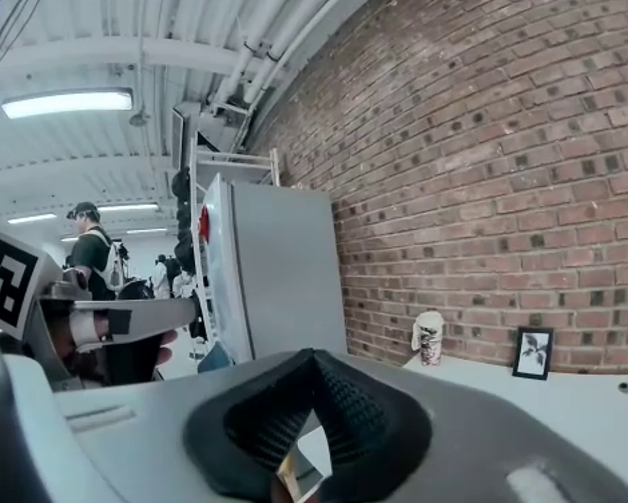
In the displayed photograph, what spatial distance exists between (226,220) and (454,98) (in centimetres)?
88.6

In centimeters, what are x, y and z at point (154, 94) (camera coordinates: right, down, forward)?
(-145.4, -143.7, 125.9)

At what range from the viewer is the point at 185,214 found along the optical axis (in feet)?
3.813

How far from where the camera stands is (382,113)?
2.394 ft

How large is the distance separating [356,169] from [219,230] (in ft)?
2.137

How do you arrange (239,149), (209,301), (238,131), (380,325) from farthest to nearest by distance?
1. (239,149)
2. (238,131)
3. (209,301)
4. (380,325)

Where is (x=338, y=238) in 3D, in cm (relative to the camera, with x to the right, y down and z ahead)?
(12.8, -6.6, 103.9)

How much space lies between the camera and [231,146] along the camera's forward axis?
1939mm

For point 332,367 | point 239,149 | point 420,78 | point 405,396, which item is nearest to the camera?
point 405,396

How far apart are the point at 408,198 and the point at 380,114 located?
39.2 centimetres

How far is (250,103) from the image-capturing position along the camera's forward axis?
4.420ft

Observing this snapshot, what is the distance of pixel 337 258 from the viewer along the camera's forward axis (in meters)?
0.956

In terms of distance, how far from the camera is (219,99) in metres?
1.312

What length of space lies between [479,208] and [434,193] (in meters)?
0.158

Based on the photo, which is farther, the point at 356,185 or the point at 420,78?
the point at 356,185

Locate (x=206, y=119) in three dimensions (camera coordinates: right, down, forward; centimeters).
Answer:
(-96.6, -118.7, 149.7)

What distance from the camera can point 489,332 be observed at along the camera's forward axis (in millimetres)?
502

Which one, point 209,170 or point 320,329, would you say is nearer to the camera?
point 320,329

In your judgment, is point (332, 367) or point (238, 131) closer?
point (332, 367)

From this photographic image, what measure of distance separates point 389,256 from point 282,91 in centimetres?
151.0

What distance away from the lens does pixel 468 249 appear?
554 mm

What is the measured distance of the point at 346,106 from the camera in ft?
2.878

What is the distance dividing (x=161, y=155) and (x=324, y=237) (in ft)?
8.855
